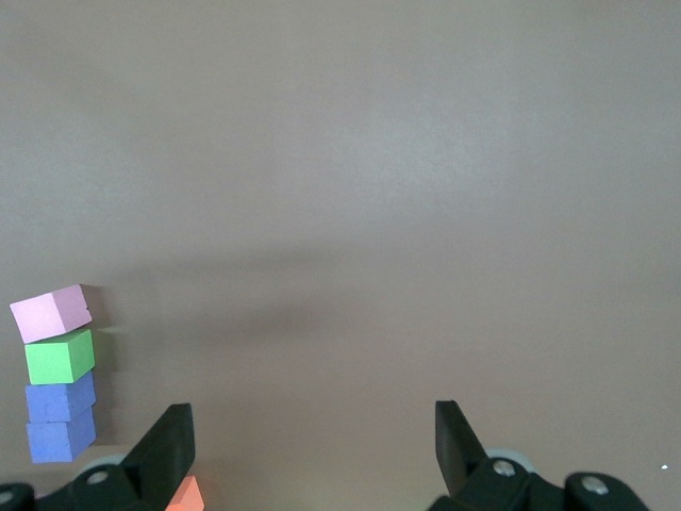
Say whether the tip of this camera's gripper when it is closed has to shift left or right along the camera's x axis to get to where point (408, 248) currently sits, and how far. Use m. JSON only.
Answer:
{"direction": "right", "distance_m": 0.106}

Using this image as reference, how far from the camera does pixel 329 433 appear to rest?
651 millimetres

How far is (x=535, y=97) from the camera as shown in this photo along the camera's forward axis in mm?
573

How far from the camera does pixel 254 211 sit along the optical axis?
60.2cm

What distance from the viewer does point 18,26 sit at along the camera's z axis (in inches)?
22.45

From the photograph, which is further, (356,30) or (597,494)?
(356,30)

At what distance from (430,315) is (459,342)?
0.061 metres

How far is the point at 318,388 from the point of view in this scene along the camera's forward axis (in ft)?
2.100

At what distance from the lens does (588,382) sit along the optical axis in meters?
0.632

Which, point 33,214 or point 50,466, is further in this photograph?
point 50,466

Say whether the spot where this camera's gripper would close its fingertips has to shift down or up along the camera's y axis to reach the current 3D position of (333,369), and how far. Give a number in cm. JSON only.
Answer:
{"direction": "down", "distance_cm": 11.4}

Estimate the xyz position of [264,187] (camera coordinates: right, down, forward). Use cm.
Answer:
(-11.4, -10.0, 59.7)

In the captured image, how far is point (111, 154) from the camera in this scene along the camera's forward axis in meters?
0.593

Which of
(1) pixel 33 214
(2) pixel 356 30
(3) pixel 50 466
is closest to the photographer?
(2) pixel 356 30

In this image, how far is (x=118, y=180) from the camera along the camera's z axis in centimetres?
59.8

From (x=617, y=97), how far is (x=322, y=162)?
1.388 ft

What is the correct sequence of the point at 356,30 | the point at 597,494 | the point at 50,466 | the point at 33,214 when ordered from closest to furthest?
the point at 597,494, the point at 356,30, the point at 33,214, the point at 50,466

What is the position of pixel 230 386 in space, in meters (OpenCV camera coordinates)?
(-0.176, 0.203, 0.642)

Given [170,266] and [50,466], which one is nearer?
[170,266]

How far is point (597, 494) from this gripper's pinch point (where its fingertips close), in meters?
0.099

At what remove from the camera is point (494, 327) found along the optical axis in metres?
0.622

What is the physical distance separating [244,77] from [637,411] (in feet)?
2.557

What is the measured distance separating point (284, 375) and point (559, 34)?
628 millimetres

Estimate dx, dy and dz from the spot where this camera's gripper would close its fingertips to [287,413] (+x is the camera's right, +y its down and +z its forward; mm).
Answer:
(-76, 187, 483)

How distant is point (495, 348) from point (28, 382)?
73.2cm

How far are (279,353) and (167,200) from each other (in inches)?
11.13

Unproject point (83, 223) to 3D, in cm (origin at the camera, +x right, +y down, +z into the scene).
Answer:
(-38.6, -5.1, 60.8)
